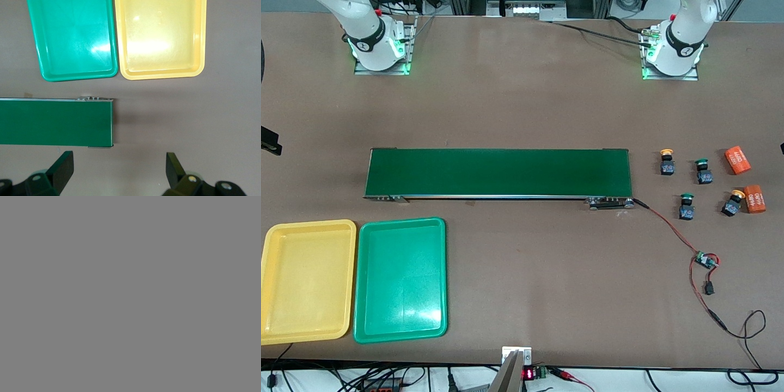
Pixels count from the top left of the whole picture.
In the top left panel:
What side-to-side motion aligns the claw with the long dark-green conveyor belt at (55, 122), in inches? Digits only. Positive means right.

-8.9

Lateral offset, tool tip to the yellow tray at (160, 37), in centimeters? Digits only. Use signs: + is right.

+10.8

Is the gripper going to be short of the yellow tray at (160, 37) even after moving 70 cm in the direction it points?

No.

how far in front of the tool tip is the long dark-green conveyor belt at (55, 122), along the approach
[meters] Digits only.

0.329

